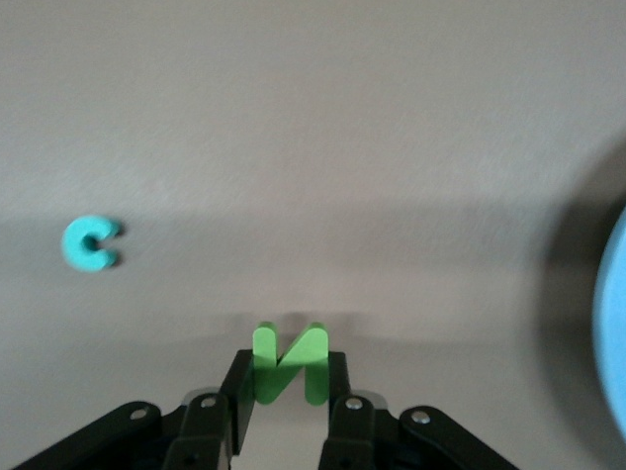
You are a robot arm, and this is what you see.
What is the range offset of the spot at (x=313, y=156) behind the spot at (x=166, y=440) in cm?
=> 7.1cm
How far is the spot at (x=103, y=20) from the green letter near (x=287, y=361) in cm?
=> 17.4cm
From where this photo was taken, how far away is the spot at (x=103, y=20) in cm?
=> 17.7cm
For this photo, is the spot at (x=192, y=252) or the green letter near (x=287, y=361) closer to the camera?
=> The green letter near (x=287, y=361)
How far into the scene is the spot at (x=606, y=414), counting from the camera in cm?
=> 17.7cm
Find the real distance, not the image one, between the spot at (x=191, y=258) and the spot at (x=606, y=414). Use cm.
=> 20.9cm
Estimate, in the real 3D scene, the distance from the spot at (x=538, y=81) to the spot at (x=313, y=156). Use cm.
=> 10.6cm
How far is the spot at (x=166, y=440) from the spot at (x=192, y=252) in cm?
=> 9.2cm
